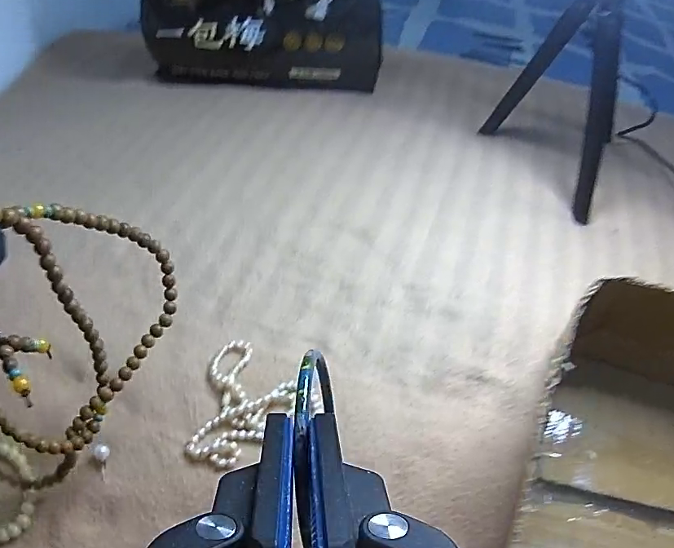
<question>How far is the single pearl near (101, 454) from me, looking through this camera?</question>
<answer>The depth is 22.3 centimeters.</answer>
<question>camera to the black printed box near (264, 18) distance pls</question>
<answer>Roughly 42.2 centimeters from the viewpoint.</answer>
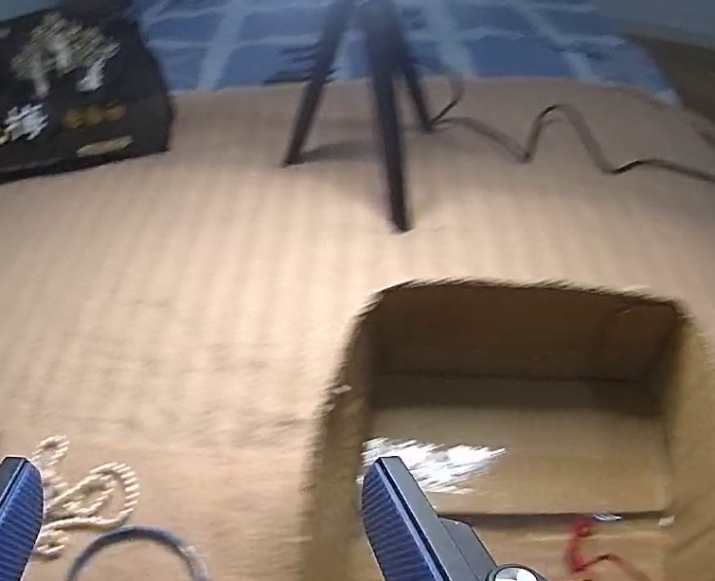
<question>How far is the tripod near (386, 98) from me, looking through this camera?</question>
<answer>The depth is 37.7 centimeters.</answer>
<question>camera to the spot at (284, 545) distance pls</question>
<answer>Roughly 24.5 centimeters from the viewpoint.</answer>
